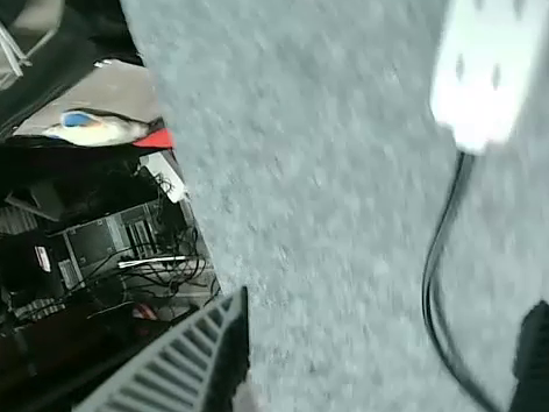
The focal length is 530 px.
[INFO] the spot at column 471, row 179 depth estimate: 24.0 centimetres.
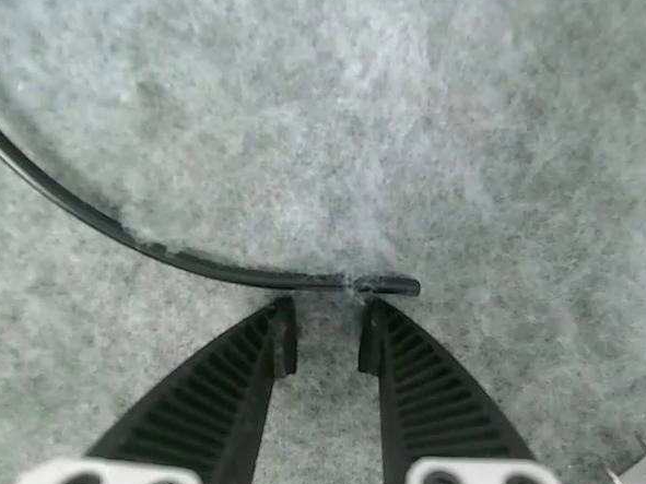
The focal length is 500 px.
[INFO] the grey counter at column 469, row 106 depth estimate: 11.7 centimetres.
